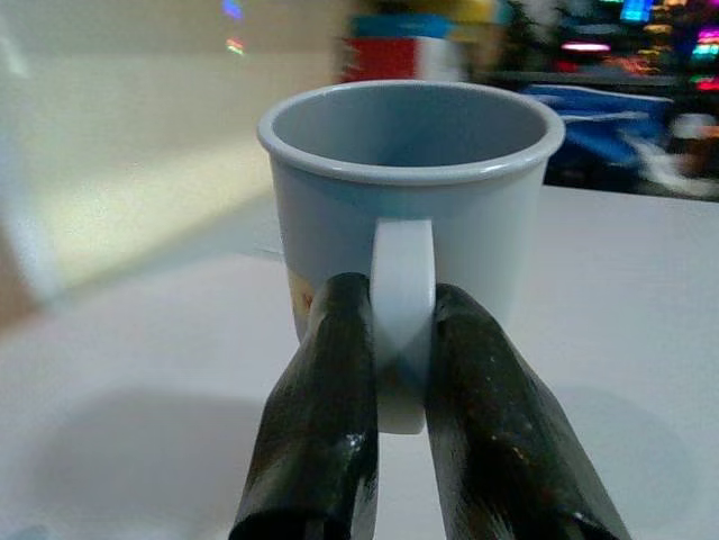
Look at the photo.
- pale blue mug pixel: (x=410, y=219)
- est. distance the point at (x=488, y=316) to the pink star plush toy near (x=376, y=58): not found
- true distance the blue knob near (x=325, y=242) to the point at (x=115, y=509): no blue knob in view
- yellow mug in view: no
